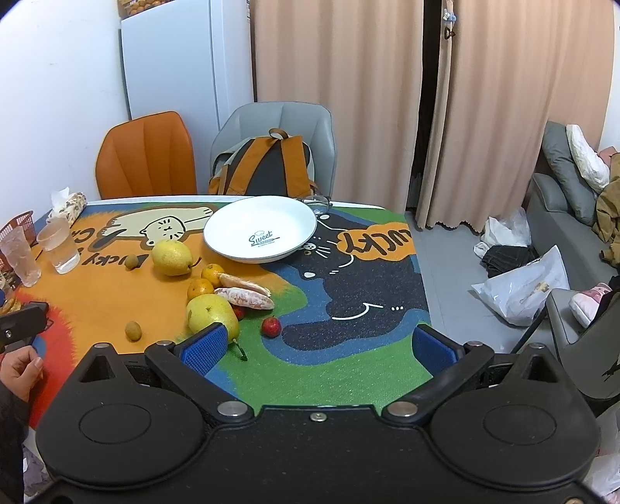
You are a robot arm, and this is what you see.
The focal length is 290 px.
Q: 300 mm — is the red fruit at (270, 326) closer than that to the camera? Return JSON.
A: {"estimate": false}
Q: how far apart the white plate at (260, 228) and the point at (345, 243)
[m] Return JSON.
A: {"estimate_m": 0.168}
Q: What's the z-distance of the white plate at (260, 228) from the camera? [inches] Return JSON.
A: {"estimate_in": 22.1}
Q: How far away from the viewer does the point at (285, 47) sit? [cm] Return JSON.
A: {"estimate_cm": 128.5}
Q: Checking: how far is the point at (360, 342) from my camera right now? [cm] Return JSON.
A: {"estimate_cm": 36.8}
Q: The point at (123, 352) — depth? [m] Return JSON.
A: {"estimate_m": 0.335}
